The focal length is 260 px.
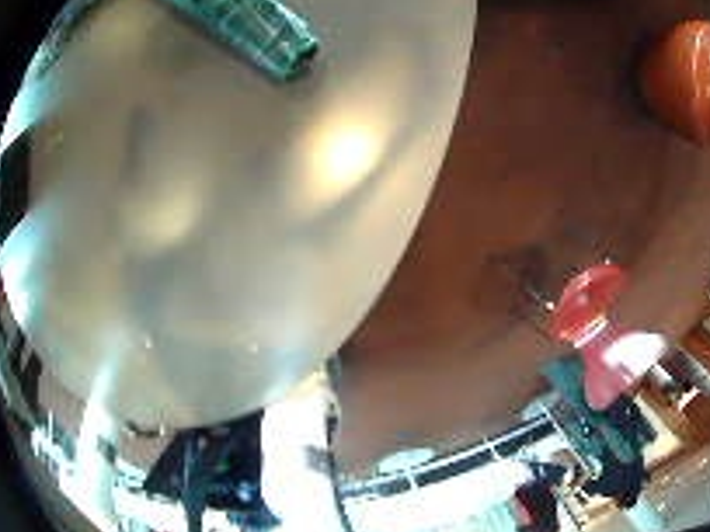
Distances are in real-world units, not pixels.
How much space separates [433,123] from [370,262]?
0.424 feet

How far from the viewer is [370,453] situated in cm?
217.9

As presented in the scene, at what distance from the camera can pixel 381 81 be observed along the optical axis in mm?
165

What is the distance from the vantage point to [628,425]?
1.006m

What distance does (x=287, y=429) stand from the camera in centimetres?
33.7

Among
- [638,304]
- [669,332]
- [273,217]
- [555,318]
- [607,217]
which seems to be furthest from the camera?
[669,332]

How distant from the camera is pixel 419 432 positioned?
2067 millimetres

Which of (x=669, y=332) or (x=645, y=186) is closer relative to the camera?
(x=645, y=186)

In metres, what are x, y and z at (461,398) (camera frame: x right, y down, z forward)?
(0.782, 1.078, 1.826)

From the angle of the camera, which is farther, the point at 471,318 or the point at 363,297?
the point at 471,318

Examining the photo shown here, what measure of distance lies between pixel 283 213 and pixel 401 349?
4.525ft

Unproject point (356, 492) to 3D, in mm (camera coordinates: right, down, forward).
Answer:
(-195, 2438, 2360)

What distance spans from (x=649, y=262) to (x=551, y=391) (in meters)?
1.729

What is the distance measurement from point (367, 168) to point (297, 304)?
0.140 metres

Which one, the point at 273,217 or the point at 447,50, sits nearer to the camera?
the point at 447,50

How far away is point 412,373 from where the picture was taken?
5.199 ft

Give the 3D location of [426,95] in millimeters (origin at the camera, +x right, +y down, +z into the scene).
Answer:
(44, -127, 169)

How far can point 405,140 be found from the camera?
0.613 ft

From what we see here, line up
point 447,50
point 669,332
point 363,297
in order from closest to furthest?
point 447,50 → point 363,297 → point 669,332

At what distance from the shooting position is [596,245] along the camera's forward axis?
3.702ft

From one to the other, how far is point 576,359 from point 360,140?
102.63 inches

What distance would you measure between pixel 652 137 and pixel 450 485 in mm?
3770

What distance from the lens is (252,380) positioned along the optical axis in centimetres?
31.1
